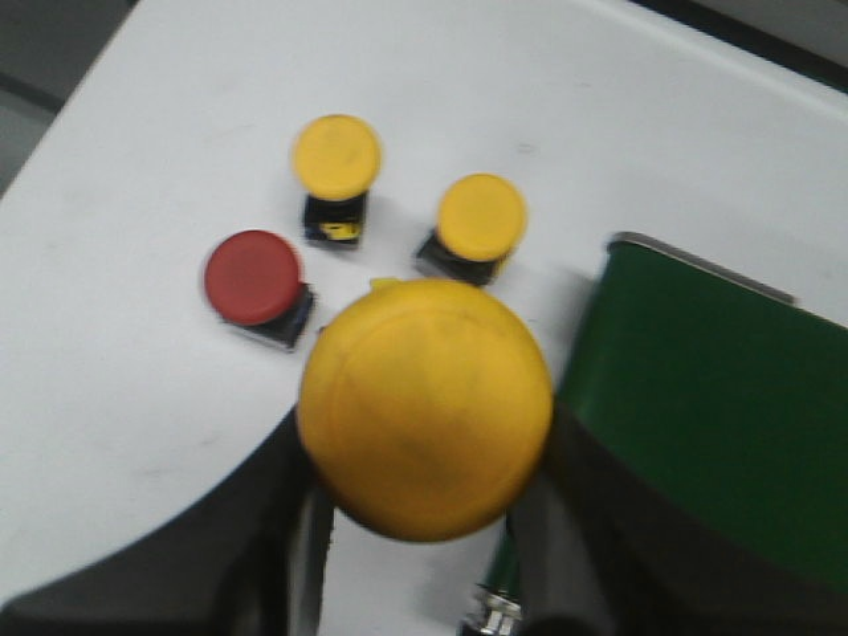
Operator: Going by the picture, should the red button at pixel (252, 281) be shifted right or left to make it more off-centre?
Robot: Left
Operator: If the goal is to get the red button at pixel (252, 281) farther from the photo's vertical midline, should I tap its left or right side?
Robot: Right
